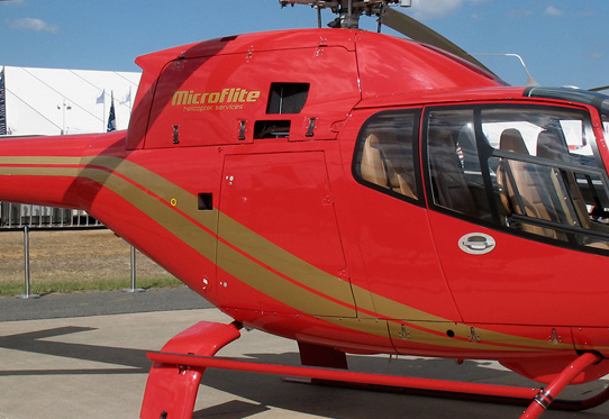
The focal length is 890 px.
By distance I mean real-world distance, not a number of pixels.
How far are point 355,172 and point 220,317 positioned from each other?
7.50 m

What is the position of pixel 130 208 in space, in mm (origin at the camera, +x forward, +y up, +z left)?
(7649, 9, 1488)

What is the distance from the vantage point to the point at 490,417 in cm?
731

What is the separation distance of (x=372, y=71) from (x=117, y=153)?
246 centimetres

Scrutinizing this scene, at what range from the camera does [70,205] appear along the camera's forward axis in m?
8.39

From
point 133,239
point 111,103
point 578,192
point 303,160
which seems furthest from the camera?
point 111,103

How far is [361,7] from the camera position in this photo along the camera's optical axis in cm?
700

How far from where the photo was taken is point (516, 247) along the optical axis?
223 inches

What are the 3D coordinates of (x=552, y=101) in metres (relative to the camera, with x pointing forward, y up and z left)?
(5.72, 0.69, -1.57)

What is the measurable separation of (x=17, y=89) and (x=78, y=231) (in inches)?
492

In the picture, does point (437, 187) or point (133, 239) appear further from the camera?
point (133, 239)

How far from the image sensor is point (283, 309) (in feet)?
22.2

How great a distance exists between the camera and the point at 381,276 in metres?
6.24

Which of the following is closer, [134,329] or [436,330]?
[436,330]

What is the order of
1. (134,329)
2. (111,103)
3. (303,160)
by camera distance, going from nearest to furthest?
(303,160) → (134,329) → (111,103)

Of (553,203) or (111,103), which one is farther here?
(111,103)

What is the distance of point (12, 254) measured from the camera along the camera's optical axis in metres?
23.8

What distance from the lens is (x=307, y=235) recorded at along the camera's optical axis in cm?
651

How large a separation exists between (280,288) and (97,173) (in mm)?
2229

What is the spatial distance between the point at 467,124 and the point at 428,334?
4.81ft

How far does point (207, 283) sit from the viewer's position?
23.6 ft

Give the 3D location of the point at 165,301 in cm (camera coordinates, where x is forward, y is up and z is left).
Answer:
(1478, -153, 230)

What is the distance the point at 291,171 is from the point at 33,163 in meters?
3.06
